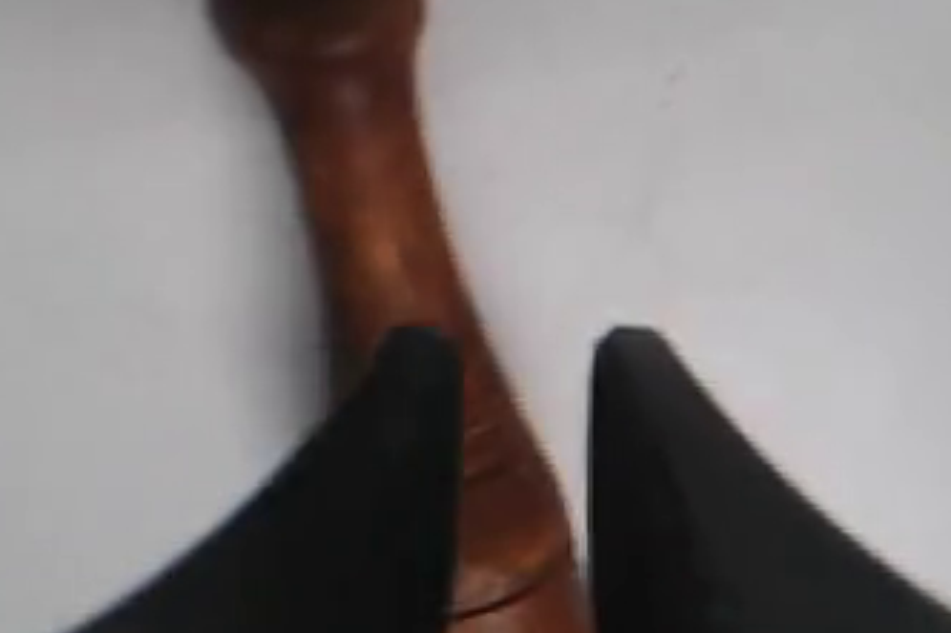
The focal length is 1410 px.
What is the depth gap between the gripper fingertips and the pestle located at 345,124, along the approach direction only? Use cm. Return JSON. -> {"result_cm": 4.5}
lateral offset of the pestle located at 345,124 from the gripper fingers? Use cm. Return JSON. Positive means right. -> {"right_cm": -1.9}
